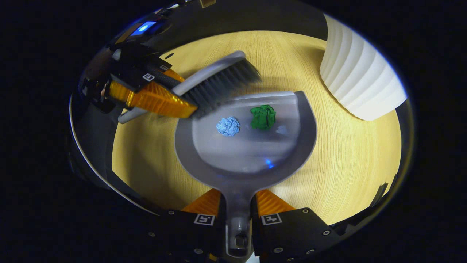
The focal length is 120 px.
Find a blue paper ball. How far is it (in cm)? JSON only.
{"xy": [228, 126], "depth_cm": 17.7}
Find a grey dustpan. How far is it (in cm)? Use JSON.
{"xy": [251, 160], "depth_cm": 15.9}
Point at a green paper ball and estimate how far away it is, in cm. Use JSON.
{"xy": [263, 117], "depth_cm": 16.2}
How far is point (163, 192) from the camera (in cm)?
17.9
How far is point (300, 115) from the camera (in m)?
0.155
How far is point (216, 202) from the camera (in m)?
0.096
